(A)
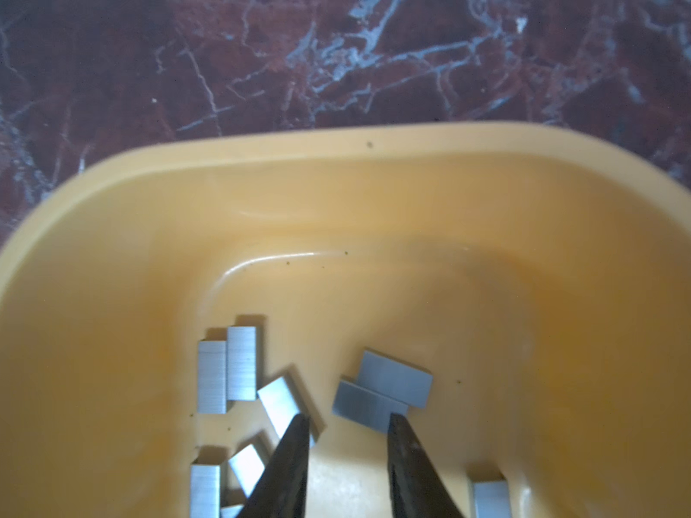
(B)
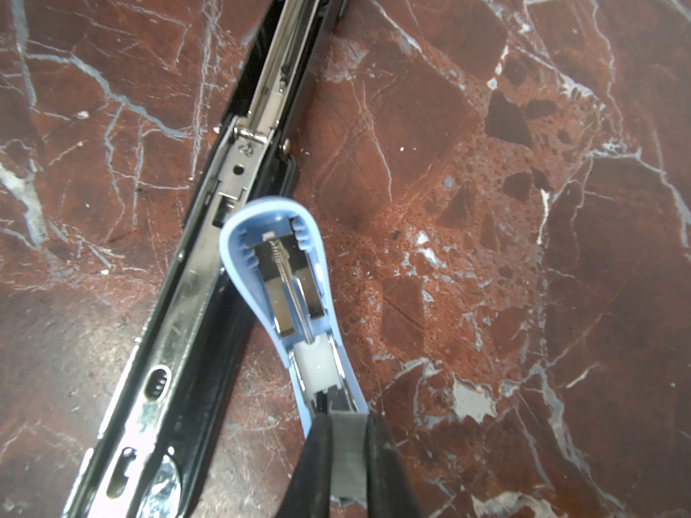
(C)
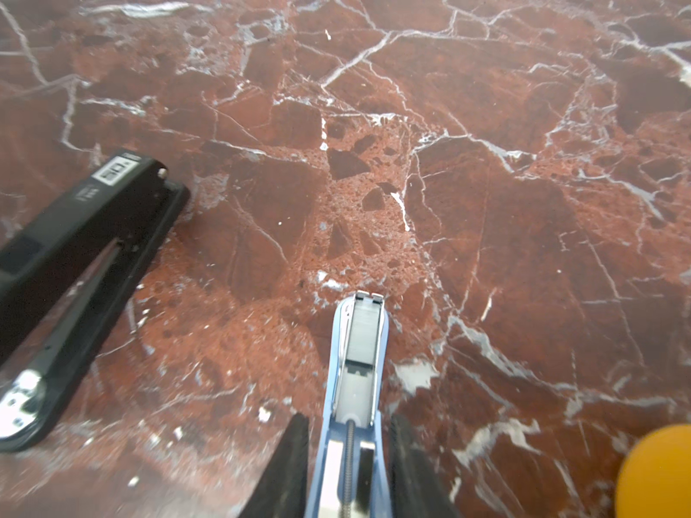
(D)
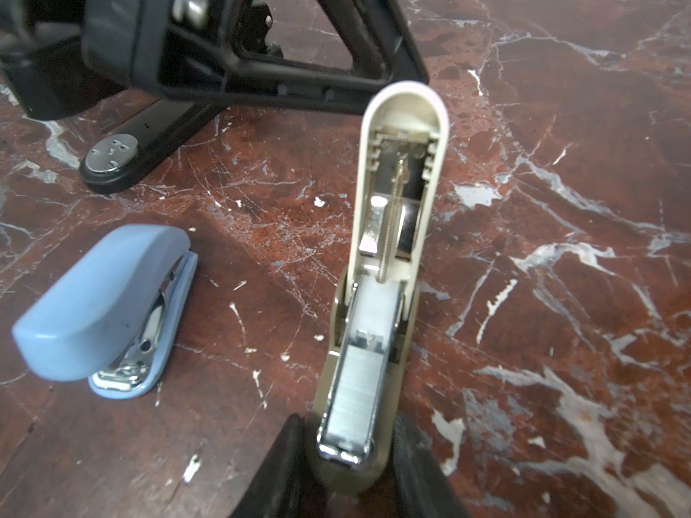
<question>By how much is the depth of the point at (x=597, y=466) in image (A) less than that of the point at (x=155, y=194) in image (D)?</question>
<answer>7.5 cm.</answer>
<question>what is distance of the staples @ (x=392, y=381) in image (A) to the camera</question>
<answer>11.0 cm.</answer>
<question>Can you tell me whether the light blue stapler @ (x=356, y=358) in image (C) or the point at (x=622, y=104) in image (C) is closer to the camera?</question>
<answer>The light blue stapler @ (x=356, y=358) in image (C).</answer>
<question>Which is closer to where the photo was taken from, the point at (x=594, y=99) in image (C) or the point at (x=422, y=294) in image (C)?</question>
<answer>The point at (x=422, y=294) in image (C).</answer>
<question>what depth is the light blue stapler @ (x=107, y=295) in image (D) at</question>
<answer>9.4 cm.</answer>
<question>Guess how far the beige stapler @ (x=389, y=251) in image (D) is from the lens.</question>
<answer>8.8 cm.</answer>
